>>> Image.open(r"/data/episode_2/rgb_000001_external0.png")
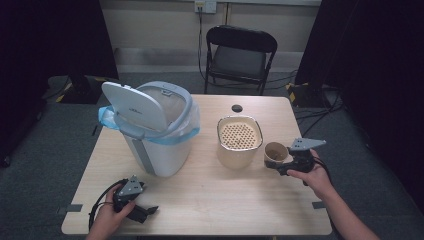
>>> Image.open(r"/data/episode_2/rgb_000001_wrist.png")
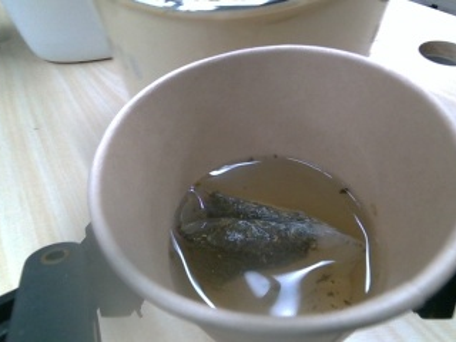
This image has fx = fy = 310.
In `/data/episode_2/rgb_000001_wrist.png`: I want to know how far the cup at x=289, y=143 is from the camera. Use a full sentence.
The estimated depth of the cup at x=289, y=143 from the camera is 130 millimeters.

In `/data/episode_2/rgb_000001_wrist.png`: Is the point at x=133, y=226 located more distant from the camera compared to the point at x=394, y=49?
No.

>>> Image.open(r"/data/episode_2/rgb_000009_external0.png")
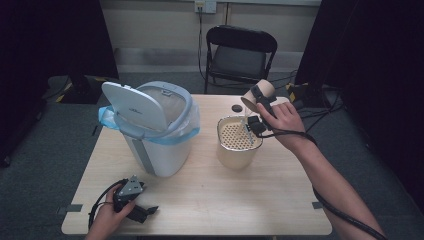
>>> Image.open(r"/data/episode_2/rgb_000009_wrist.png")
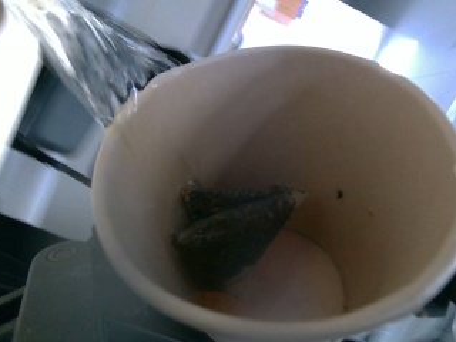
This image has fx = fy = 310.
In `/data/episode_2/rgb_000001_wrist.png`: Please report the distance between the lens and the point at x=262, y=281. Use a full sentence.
From the lens, the point at x=262, y=281 is about 107 millimeters away.

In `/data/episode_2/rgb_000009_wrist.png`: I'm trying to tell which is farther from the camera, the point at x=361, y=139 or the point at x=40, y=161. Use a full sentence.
Ranking the point at x=361, y=139 and the point at x=40, y=161 by depth, the farther comes out as the point at x=40, y=161.

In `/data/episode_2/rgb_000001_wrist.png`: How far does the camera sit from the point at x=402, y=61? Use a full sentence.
The camera is separated from the point at x=402, y=61 by 300 millimeters.

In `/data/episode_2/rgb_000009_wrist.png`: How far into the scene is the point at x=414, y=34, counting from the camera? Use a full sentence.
In camera coordinates, the point at x=414, y=34 has a depth of 1466 millimeters.

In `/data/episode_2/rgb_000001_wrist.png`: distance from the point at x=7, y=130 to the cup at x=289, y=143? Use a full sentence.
Between the point at x=7, y=130 and the cup at x=289, y=143, the distance is 254 millimeters.

